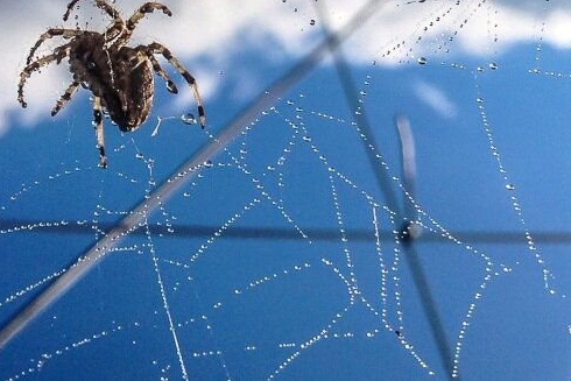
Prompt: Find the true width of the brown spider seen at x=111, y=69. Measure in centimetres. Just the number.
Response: 2.2

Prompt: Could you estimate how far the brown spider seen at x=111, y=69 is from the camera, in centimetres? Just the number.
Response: 14.4

